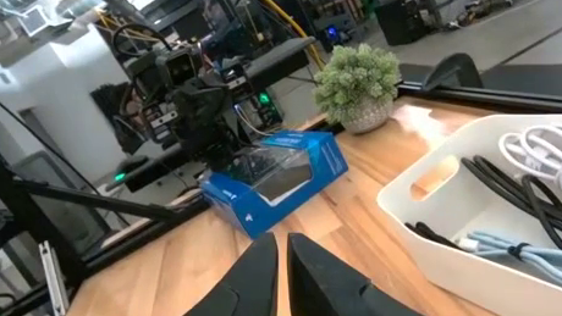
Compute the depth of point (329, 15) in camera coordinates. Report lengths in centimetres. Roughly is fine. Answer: 532 cm
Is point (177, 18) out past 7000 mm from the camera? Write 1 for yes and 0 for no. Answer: 0
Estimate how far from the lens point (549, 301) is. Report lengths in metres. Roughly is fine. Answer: 0.23 m
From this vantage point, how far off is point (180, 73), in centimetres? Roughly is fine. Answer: 61 cm
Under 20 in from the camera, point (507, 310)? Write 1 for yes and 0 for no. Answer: 1
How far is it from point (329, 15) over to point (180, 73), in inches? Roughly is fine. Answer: 200 in
